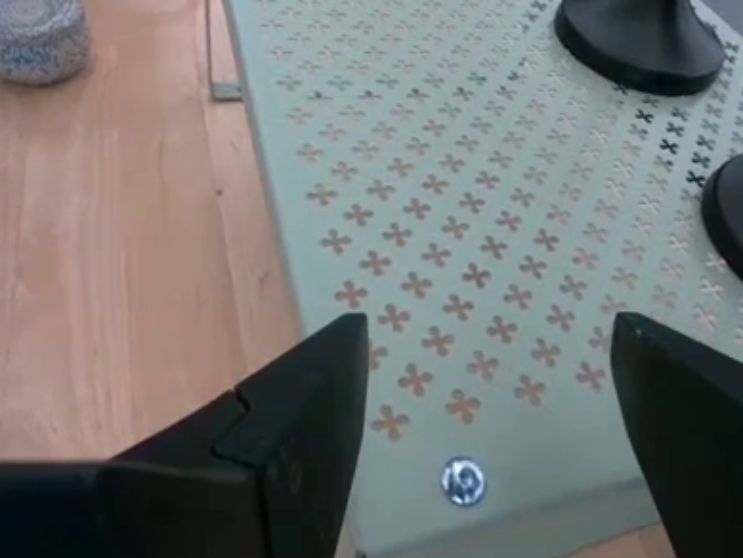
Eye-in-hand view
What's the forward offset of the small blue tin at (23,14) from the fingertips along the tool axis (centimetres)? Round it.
27
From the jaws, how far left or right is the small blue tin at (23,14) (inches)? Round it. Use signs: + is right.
-9
